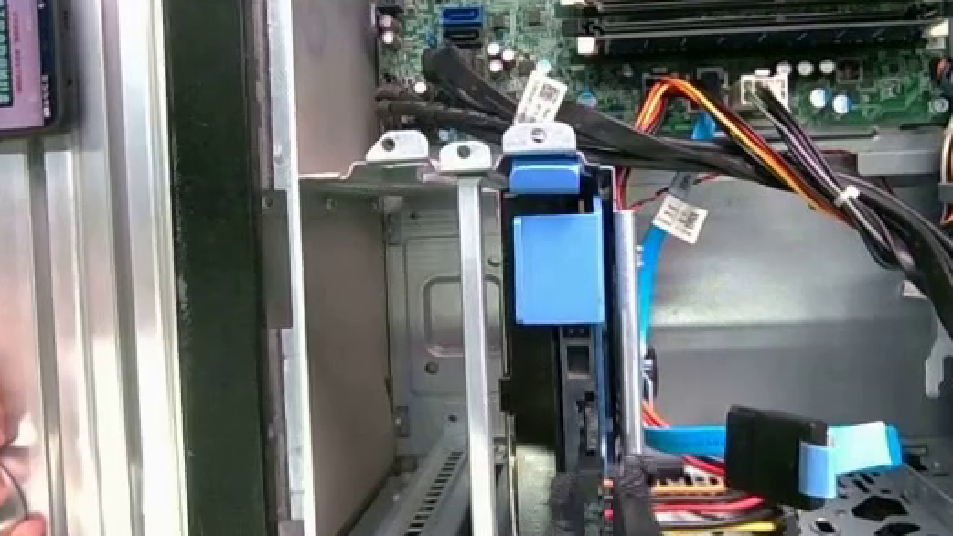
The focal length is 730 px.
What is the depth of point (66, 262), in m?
0.342
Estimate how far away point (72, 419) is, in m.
0.344
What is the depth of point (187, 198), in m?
0.159
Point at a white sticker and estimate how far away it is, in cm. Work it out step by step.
Pixel: (677, 218)
Edge pixels: (658, 209), (702, 228)
Apparent size = √((702 - 658)² + (228 - 209)²) = 48 px
Real size ≈ 1.8 cm
Distance = focal length × real size / apparent size = 730 × 1.8 / 48 = 27.4 cm
